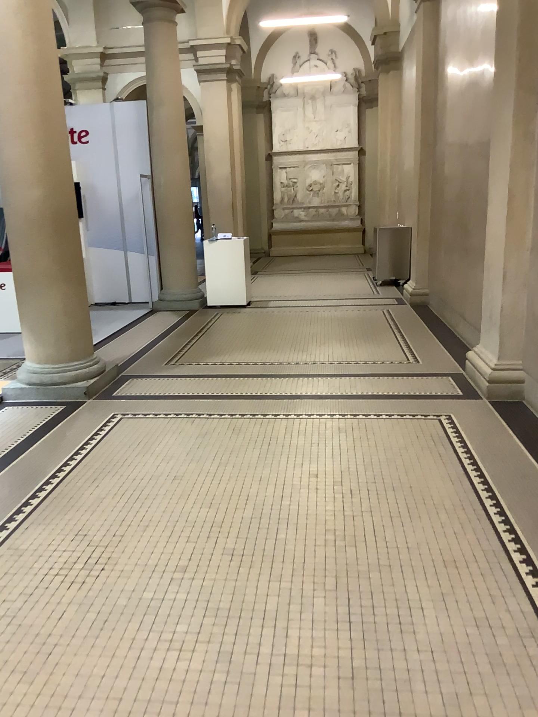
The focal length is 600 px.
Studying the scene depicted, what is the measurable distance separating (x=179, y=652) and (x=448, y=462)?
1.93m

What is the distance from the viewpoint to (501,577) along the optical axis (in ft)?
7.70

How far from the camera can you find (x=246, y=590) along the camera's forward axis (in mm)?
2326

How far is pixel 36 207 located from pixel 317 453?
2.85m

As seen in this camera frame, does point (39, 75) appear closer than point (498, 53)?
No

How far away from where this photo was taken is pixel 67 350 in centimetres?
488

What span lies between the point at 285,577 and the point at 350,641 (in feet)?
1.41

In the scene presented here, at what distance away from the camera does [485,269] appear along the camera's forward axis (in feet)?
14.8

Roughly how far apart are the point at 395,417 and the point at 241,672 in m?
2.44

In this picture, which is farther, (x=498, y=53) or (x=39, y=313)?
(x=39, y=313)

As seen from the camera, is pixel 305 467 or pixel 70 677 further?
pixel 305 467

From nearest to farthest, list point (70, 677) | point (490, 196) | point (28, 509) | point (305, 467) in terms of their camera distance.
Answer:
point (70, 677)
point (28, 509)
point (305, 467)
point (490, 196)

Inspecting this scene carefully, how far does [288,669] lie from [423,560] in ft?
2.66

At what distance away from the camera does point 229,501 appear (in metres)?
3.05

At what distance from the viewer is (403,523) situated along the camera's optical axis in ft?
9.06

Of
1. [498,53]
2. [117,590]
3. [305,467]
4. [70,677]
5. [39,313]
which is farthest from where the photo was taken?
[39,313]

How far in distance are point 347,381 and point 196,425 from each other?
4.31 feet

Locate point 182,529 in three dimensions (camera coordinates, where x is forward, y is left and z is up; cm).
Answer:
(279, 40, -83)

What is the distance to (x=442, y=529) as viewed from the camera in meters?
2.70

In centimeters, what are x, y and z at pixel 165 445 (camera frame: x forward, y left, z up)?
(380, 65, -60)

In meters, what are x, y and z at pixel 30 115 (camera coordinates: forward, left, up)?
(4.43, 1.76, 1.75)

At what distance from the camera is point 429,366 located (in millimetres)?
4922

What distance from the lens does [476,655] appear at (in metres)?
1.96
